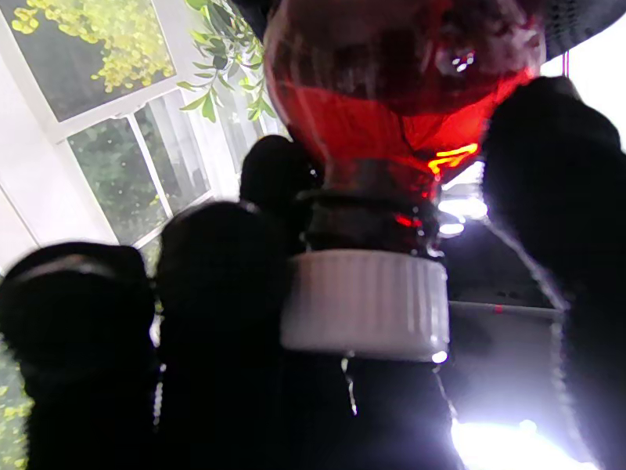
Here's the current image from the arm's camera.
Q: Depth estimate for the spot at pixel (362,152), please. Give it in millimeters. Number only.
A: 85
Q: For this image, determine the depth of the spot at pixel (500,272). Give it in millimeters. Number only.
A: 2819
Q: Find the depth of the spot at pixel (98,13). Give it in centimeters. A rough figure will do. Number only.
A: 47
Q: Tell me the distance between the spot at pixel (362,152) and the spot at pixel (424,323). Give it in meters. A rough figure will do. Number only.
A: 0.03
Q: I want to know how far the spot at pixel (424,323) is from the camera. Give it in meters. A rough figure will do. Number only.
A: 0.08
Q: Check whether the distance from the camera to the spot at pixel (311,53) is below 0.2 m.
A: Yep.
